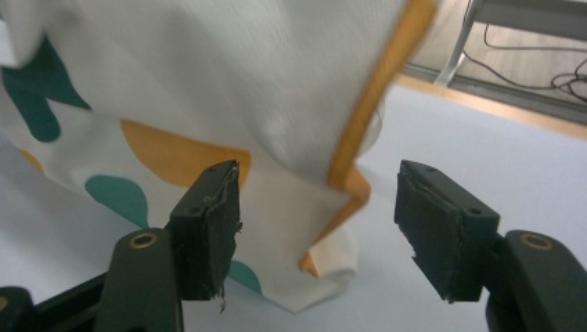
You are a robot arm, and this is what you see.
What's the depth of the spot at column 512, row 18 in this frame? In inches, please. 52.4 inches
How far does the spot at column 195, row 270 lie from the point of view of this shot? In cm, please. 7.2 centimeters
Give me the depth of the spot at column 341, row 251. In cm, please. 19.5 centimeters
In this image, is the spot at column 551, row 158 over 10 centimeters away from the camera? Yes
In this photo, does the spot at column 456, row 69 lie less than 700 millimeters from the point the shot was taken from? No
